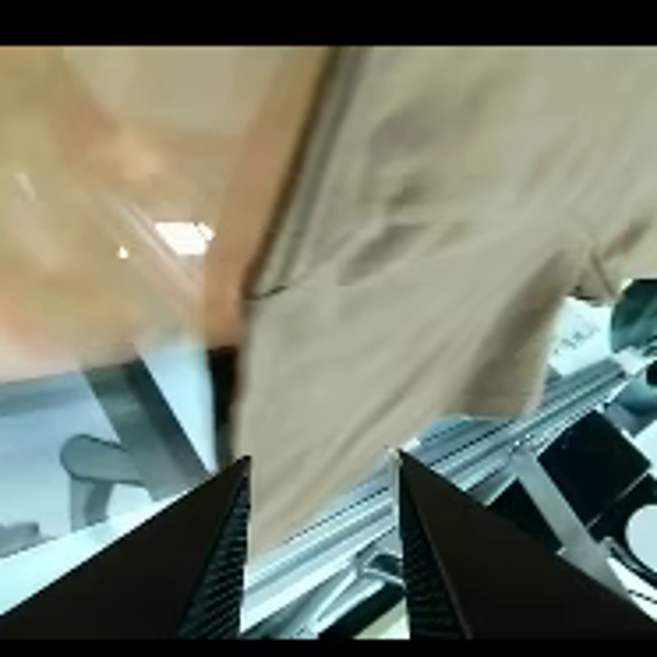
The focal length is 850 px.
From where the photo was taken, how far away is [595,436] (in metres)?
0.739

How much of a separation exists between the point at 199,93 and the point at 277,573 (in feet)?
0.864

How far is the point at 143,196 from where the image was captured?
0.231 meters

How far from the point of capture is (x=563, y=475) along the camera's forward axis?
733mm

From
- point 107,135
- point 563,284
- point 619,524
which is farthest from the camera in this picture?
point 619,524

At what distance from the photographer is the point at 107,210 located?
0.226 metres

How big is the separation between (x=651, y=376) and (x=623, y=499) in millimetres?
289

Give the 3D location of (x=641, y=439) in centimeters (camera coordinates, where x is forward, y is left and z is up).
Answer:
(220.6, -81.3, -29.0)

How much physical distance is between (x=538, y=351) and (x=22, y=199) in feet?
1.098

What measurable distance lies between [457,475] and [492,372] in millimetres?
91

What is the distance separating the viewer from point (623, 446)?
2.435 feet

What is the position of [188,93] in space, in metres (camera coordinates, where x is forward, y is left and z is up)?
(0.217, 0.035, 0.060)

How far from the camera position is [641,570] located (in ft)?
2.275

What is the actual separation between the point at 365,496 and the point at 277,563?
0.219 feet

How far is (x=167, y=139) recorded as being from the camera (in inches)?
8.78

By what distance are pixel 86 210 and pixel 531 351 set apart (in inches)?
12.26

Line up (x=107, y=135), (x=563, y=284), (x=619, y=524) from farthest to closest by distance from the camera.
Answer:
1. (x=619, y=524)
2. (x=563, y=284)
3. (x=107, y=135)

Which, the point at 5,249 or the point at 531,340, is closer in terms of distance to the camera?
the point at 5,249

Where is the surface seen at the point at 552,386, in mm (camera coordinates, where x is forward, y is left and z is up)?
(727, -192, -50)

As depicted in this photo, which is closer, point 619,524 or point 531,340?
point 531,340

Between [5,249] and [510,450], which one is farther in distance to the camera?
[510,450]

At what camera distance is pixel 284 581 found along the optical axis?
412mm

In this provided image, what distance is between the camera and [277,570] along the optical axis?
0.412m
